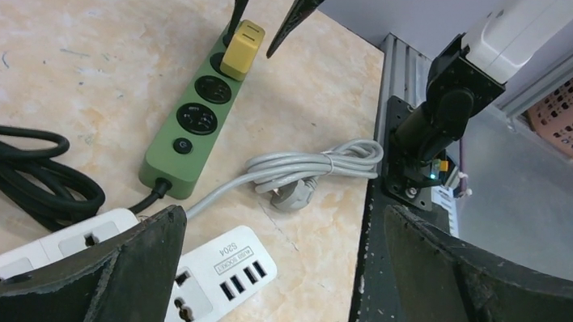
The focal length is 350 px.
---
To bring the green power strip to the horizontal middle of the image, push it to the right.
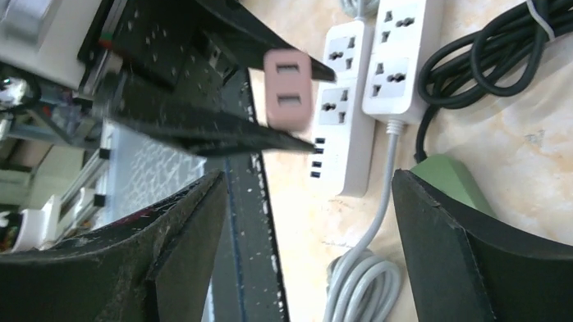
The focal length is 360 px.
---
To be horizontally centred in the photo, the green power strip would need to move left.
